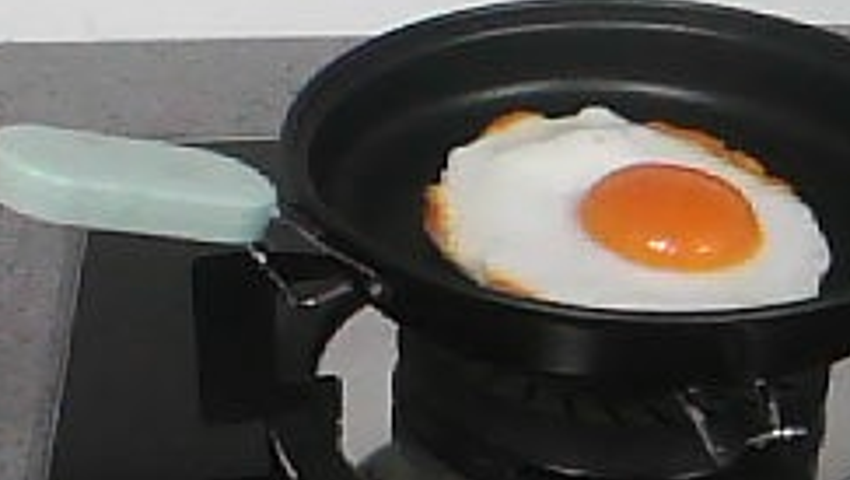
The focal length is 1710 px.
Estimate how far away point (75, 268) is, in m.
0.548
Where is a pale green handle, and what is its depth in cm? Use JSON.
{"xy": [68, 176], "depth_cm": 34.1}
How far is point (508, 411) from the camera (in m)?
0.415
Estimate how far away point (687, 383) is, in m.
0.362
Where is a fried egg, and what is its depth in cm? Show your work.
Pixel: (585, 211)
Opposite edges: (428, 196), (815, 220)
Size in pixels = √((815 − 428)² + (220 − 196)²) = 388 px
True size ≈ 9.2 cm
Depth = focal length × true size / size in pixels = 1710 × 9.2 / 388 = 40.5 cm
